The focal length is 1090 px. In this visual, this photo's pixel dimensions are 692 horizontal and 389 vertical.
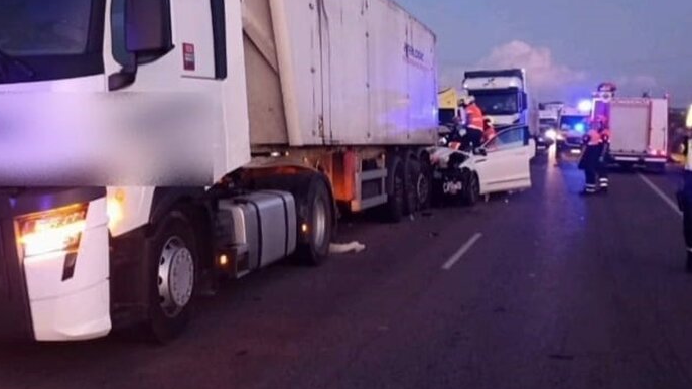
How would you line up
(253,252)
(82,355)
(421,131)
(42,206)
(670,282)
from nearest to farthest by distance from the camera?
(42,206)
(82,355)
(253,252)
(670,282)
(421,131)

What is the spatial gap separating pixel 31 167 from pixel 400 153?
12921mm

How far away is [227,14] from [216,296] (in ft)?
9.86

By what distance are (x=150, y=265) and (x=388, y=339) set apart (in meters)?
2.12

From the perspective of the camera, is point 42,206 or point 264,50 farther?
point 264,50

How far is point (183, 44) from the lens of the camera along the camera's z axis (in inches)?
315

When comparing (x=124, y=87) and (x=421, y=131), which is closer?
(x=124, y=87)

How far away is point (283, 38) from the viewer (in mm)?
11584

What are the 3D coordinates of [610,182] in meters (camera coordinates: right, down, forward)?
(7.26, -0.34, 30.75)

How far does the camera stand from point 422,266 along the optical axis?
13003 millimetres

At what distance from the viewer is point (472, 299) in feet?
34.9

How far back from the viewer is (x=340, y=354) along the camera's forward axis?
815 centimetres

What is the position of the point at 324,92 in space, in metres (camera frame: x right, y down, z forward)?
(-0.26, -1.24, 13.19)

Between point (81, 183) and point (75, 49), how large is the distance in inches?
33.2

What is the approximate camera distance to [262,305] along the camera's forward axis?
10235mm

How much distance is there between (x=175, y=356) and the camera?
315 inches

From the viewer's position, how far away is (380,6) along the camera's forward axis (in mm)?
17122

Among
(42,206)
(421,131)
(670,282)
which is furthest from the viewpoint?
(421,131)

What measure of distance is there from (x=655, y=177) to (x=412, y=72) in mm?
15906

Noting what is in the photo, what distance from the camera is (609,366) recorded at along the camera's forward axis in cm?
795

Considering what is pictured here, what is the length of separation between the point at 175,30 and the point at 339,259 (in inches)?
249

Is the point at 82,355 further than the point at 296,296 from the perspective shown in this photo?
No

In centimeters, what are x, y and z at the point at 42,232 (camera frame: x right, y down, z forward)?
(-185, 23, 656)
